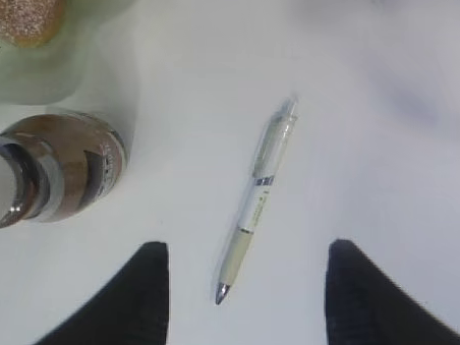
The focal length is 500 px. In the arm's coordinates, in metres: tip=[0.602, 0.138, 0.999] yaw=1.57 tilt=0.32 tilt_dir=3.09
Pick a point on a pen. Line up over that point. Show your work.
Pen: at (256, 202)
Where the gripper would land: (238, 174)
Error right in the picture ≈ 0.012 m
Error up in the picture ≈ -0.017 m
Picture right, in the arm's axes = (cos(yaw), sin(yaw)) = (cos(1.57), sin(1.57)) = (0.001, 1.000)
Picture up, in the arm's axes = (-sin(yaw), cos(yaw)) = (-1.000, 0.001)
Move = error right × picture right + error up × picture up = 0.012 × (0.001, 1.000) + (-0.017) × (-1.000, 0.001) = (0.017, 0.012) m
Goal = tip + move = (0.602, 0.138) + (0.017, 0.012) = (0.619, 0.150) m
Distance to move = √(0.017² + 0.012²) = 0.021 m
Lined up before moving (within 0.02 m)? 0.021 ≥ 0.02, so no
